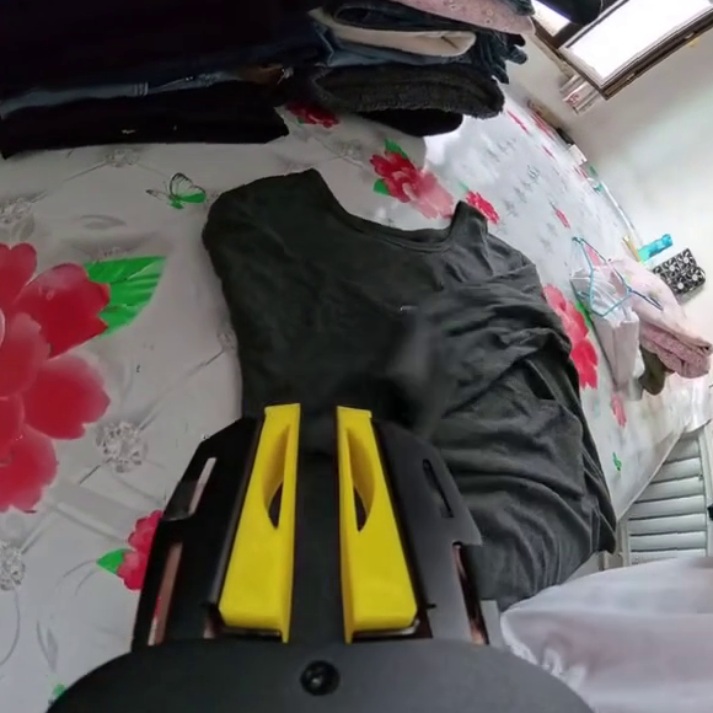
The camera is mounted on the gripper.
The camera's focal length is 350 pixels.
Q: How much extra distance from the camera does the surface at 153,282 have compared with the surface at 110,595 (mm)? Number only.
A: 101
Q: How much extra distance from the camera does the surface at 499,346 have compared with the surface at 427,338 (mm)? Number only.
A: 73
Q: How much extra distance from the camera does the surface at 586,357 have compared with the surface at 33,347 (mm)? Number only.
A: 423
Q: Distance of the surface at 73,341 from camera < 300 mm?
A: yes
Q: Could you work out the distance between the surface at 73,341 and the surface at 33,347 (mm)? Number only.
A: 32
